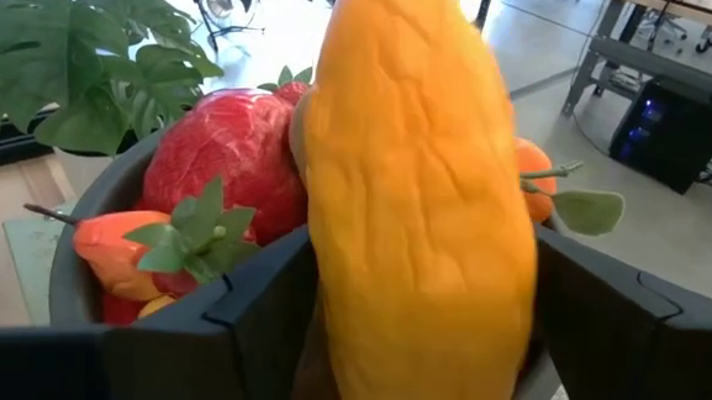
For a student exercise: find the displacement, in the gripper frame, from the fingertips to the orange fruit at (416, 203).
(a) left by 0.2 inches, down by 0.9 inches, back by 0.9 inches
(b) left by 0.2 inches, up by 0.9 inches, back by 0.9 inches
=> b
